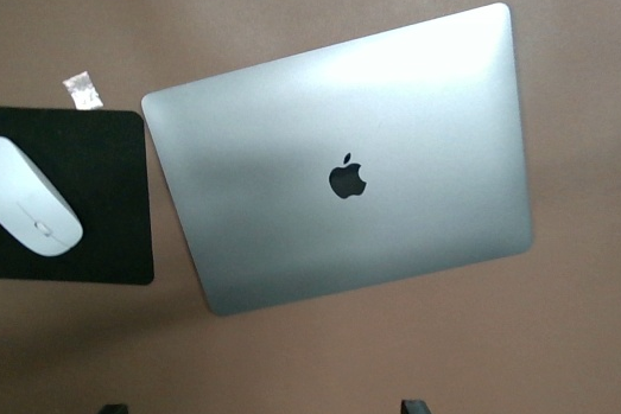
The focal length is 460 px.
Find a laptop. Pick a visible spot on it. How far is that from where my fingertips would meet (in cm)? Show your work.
Where the fingertips would meet: at (268, 412), depth ≈ 16.4 cm
Laptop: at (357, 163), depth ≈ 39.2 cm
Ahead = object depth − fingertip depth = 39.2 − 16.4 = 22.8 cm
Right of the fingertips ≈ 6.2 cm
Down from the fingertips ≈ -12.7 cm
Total distance = √(ahead² + right² + down²) = √(22.8² + 6.2² + (-12.7)²) = 26.8 cm
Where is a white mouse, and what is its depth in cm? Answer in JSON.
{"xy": [14, 191], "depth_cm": 39.0}
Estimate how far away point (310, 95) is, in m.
0.375
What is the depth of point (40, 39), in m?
0.372
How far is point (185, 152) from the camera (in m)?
0.392
